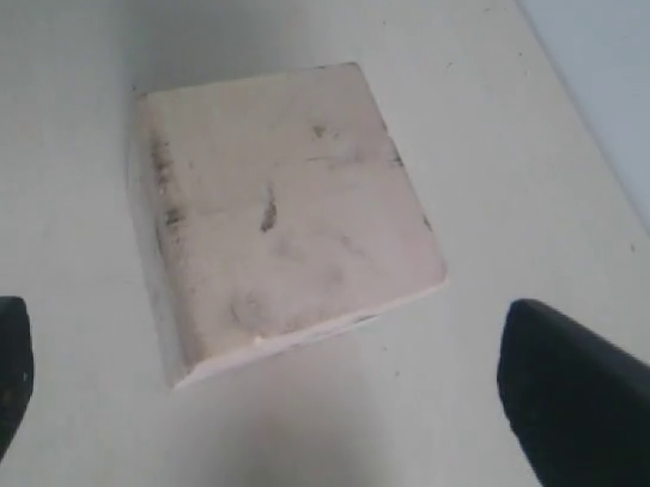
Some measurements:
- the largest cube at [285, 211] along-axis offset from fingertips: 5 centimeters
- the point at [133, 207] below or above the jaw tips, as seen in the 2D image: above
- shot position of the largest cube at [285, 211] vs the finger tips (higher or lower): higher
